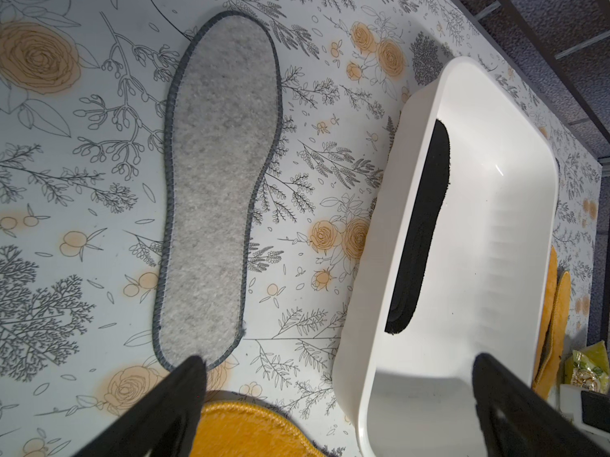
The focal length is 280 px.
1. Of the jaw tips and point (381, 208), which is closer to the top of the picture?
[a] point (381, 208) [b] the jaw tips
a
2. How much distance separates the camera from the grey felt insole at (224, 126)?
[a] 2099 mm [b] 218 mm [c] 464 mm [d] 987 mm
b
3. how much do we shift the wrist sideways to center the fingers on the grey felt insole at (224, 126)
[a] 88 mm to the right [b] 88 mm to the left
b
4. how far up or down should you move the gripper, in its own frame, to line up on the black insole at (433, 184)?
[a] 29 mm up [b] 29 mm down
b
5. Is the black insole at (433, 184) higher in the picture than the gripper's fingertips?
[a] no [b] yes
b
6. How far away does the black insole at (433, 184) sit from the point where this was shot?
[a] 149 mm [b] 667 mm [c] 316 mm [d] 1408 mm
c
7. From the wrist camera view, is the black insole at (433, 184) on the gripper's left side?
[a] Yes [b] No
b
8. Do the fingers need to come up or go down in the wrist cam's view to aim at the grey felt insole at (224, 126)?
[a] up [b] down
a
